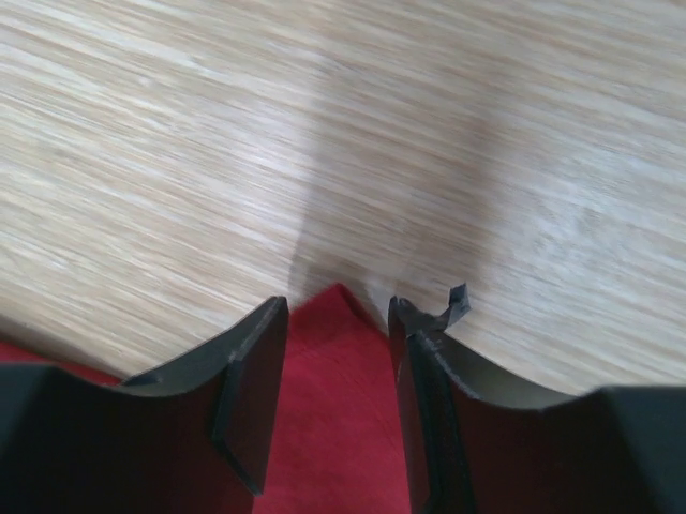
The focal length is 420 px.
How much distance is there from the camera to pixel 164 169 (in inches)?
5.95

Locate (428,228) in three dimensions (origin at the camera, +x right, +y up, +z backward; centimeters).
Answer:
(2.6, 0.9, -13.3)

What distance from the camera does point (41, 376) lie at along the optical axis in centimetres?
3.5

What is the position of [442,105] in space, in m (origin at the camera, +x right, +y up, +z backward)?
(0.027, 0.042, -0.117)

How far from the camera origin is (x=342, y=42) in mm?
118

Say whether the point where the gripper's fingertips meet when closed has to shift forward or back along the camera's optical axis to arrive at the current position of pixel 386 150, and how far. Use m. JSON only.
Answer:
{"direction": "back", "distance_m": 0.023}

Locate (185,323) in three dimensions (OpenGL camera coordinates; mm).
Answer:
(-68, -29, -180)

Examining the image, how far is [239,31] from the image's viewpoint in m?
0.124

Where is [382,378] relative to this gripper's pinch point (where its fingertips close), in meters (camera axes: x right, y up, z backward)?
(0.017, -0.029, -0.012)

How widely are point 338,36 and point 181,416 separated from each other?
0.106 m

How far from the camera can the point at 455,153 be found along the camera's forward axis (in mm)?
122

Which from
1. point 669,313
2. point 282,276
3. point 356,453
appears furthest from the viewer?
point 356,453

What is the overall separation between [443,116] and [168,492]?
10.8 cm

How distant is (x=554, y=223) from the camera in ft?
0.399

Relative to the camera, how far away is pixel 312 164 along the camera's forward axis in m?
0.135

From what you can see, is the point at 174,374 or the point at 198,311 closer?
the point at 174,374

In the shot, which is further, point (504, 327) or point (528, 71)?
point (504, 327)

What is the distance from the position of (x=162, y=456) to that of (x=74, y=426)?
0.067 ft

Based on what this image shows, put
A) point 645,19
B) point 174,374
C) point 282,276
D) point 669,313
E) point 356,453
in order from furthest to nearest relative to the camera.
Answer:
point 356,453, point 282,276, point 669,313, point 645,19, point 174,374

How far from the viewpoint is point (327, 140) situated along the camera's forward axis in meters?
0.130

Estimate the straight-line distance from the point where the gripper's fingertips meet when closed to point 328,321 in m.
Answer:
0.011

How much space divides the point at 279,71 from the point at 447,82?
0.164 ft

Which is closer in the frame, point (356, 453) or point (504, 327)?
point (504, 327)

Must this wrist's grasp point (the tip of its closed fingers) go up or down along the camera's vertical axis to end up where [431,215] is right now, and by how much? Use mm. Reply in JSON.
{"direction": "up", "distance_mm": 31}

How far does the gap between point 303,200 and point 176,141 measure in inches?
1.96

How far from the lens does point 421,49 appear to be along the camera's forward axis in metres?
0.113
